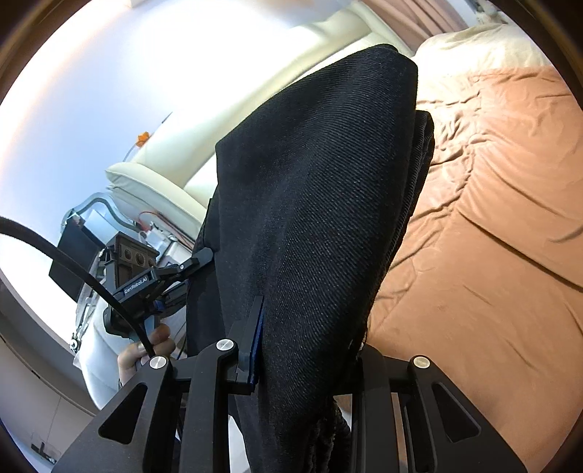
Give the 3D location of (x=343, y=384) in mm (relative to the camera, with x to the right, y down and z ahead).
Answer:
(19, 51, 73)

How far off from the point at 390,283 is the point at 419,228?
0.118 meters

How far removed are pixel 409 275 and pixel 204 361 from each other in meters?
0.328

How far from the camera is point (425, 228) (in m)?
0.359

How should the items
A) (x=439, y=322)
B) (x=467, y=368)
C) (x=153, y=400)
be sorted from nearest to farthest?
(x=153, y=400) < (x=467, y=368) < (x=439, y=322)

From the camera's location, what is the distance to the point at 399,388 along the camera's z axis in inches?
2.53

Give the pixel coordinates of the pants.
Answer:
(310, 182)

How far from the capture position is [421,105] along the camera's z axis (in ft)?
1.493

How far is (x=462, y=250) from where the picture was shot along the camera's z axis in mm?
269

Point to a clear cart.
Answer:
[91,218]

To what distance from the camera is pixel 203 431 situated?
1.62 inches

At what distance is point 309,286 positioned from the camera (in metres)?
0.077

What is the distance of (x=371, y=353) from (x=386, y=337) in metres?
0.234

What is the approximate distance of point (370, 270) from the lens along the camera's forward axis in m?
0.068

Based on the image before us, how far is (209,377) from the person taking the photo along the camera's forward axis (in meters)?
0.062

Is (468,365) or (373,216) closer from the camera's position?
(373,216)

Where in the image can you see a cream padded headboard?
(164, 174)

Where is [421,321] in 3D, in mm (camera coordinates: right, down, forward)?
(164, 96, 251)

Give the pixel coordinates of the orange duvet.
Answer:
(492, 236)

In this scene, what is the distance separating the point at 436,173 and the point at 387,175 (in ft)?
1.312

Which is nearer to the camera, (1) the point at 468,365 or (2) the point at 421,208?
(1) the point at 468,365
